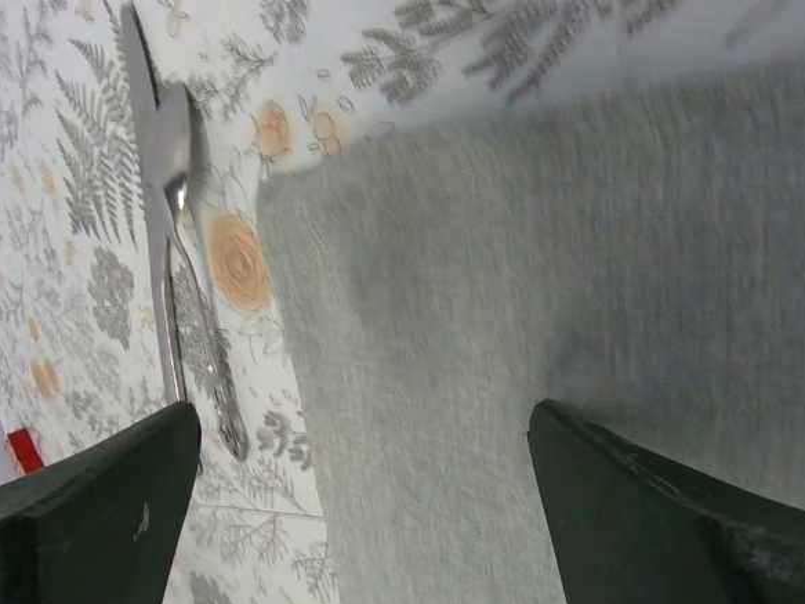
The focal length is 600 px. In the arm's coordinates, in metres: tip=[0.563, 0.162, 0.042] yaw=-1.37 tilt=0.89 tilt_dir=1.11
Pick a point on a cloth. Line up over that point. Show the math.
Cloth: at (656, 255)
Going straight down, the gripper lands at: (449, 369)
Offset right in the image ≈ 0.052 m
Offset up in the image ≈ 0.043 m
Image right, in the arm's axes = (cos(yaw), sin(yaw)) = (cos(-1.37), sin(-1.37)) = (0.199, -0.980)
Image up, in the arm's axes = (-sin(yaw), cos(yaw)) = (0.980, 0.199)
Move = offset right × image right + offset up × image up = 0.052 × (0.199, -0.980) + 0.043 × (0.980, 0.199) = (0.052, -0.042) m
Target = tip + move = (0.563, 0.162) + (0.052, -0.042) = (0.615, 0.120) m
Length of the move = √(0.052² + (-0.042)²) = 0.067 m
Lined up already (within 0.02 m)? 0.067 ≥ 0.02, so no
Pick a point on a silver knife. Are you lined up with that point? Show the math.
Silver knife: at (160, 102)
Going straight down, the gripper lands at: (449, 369)
Offset right in the image ≈ -0.146 m
Offset up in the image ≈ 0.073 m
Image right, in the arm's axes = (cos(yaw), sin(yaw)) = (cos(-1.37), sin(-1.37)) = (0.199, -0.980)
Image up, in the arm's axes = (-sin(yaw), cos(yaw)) = (0.980, 0.199)
Move = offset right × image right + offset up × image up = -0.146 × (0.199, -0.980) + 0.073 × (0.980, 0.199) = (0.042, 0.158) m
Target = tip + move = (0.563, 0.162) + (0.042, 0.158) = (0.605, 0.320) m
Length of the move = √(0.042² + 0.158²) = 0.163 m
Lined up (within 0.02 m)? 0.163 ≥ 0.02, so no
